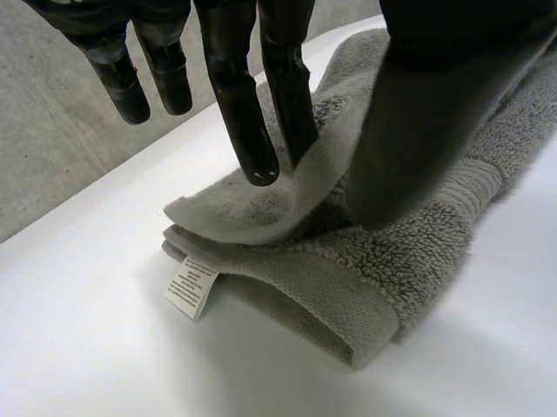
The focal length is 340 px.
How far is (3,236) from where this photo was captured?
524 millimetres

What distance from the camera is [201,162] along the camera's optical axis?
1.396ft

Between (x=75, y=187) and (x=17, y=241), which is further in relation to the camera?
(x=75, y=187)

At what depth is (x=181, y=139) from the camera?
22.47 inches

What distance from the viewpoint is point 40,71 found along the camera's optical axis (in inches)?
20.74

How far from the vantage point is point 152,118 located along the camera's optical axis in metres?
0.649

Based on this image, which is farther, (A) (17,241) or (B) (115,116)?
(B) (115,116)

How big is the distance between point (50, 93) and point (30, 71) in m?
0.037

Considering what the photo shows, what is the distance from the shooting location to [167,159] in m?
0.500

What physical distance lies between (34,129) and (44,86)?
6.9 cm

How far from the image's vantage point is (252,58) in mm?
769

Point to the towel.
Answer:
(384, 261)

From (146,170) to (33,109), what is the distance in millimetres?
217

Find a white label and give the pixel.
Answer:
[189, 286]

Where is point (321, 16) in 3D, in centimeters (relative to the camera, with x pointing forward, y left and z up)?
(89.7, -11.1, 51.8)

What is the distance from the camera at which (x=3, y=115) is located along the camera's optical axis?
0.505m

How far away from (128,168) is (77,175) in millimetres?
97

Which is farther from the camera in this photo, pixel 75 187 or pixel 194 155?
pixel 75 187

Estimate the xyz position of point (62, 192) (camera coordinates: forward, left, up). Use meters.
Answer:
(0.568, 0.364, 0.032)
